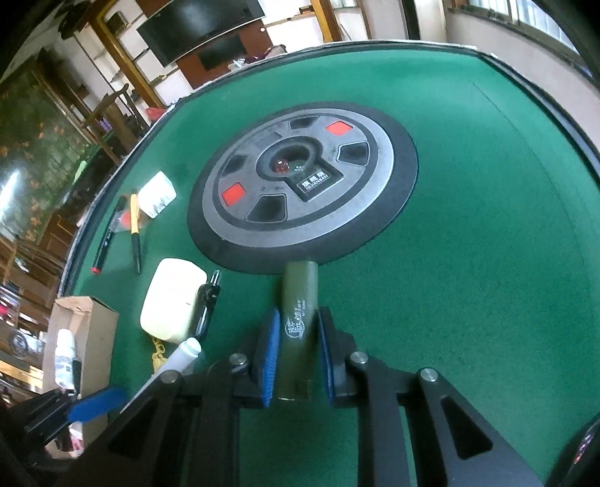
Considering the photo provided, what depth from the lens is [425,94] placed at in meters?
0.22

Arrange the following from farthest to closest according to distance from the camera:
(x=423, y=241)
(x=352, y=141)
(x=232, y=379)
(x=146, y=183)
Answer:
(x=146, y=183)
(x=352, y=141)
(x=423, y=241)
(x=232, y=379)

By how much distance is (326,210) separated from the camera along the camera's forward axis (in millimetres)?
173

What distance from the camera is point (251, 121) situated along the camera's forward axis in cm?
29.0

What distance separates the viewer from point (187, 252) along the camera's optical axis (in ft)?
0.66

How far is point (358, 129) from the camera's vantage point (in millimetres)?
211

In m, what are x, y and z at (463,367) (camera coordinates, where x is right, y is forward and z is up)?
(0.094, 0.095, -0.065)

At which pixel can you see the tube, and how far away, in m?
(297, 330), 0.120 m

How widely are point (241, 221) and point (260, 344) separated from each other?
12.9 centimetres

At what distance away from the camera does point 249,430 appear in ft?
0.37

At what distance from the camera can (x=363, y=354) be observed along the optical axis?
8.0 centimetres

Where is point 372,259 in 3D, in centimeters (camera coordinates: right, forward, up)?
(4.8, 14.5, -0.4)

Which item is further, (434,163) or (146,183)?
(146,183)

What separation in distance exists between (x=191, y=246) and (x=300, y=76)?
0.36 metres

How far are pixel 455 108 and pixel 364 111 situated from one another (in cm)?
11.9

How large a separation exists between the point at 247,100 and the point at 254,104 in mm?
39

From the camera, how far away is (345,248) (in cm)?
15.4

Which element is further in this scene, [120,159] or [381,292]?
[120,159]
